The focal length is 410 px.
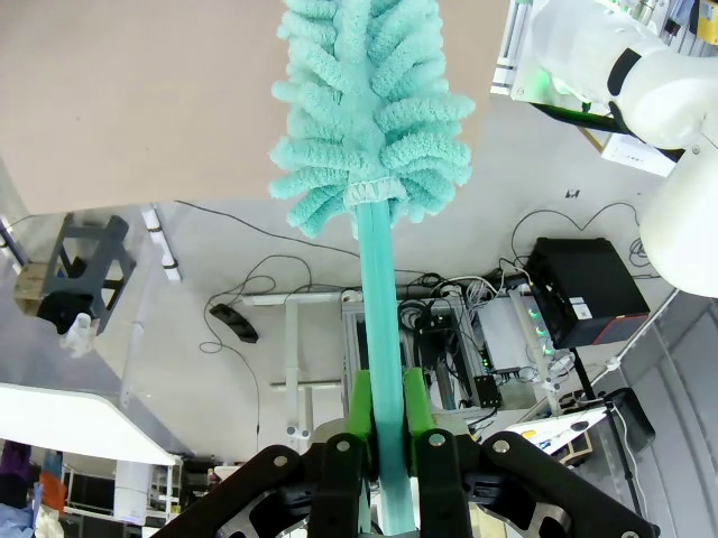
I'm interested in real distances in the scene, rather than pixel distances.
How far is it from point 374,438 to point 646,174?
2.033m

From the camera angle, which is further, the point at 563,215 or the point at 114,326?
the point at 114,326

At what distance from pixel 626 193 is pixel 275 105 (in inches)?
73.48

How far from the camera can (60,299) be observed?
4.113 feet

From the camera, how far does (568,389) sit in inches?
126.44

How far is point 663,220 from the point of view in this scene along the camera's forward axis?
0.278 m

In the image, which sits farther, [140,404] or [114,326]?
[140,404]

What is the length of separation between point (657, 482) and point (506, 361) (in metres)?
2.377

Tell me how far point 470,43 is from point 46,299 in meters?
1.644

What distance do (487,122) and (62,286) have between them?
1.720 m

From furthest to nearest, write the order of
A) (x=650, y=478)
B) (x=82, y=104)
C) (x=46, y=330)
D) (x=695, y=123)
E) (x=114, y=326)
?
1. (x=650, y=478)
2. (x=114, y=326)
3. (x=46, y=330)
4. (x=82, y=104)
5. (x=695, y=123)

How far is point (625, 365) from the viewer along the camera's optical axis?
123.62 inches

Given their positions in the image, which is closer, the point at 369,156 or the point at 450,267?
the point at 369,156

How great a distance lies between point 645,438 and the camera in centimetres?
175.2

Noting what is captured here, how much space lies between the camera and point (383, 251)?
115 mm

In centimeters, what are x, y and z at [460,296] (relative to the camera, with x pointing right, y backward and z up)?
(47.8, -200.3, -10.1)

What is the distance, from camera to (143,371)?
8.274ft

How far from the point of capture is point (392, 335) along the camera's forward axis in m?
0.118

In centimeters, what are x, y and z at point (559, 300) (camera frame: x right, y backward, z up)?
(86.3, -167.3, -11.0)

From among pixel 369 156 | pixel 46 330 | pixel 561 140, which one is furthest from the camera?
pixel 46 330

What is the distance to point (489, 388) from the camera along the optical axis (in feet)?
5.448

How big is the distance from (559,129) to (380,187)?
156.9 cm

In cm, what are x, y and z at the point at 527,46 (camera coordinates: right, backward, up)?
(22.8, -47.6, 32.2)
